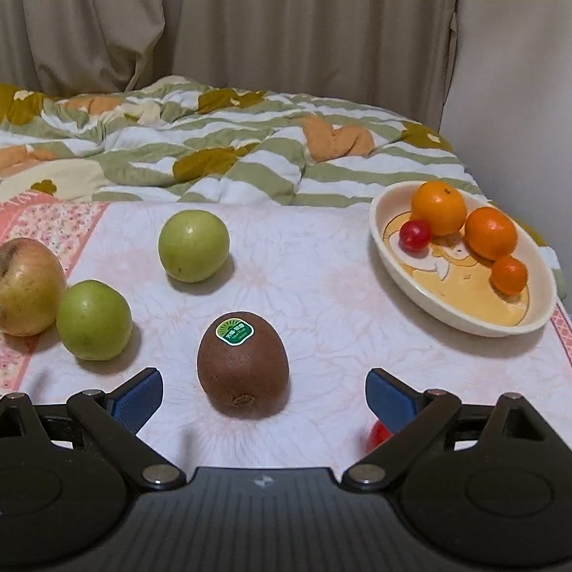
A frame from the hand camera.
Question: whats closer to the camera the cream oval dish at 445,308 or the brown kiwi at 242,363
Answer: Closer: the brown kiwi

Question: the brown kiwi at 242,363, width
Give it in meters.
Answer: Approximately 0.052 m.

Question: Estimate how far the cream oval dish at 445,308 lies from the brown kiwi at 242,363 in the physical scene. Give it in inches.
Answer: Around 5.7 in, point to point.

